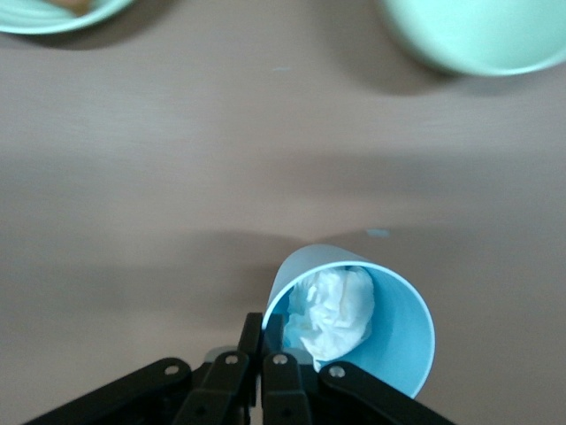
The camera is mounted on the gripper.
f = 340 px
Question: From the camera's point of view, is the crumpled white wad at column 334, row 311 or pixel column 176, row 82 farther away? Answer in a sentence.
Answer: Pixel column 176, row 82 is further away.

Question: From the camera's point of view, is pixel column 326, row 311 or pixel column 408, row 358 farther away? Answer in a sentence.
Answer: Pixel column 326, row 311 is further away.

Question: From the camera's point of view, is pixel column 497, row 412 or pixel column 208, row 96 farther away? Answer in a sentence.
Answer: Pixel column 497, row 412 is further away.

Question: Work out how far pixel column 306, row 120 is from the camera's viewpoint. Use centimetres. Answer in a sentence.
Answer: The camera is 24.2 centimetres from pixel column 306, row 120.

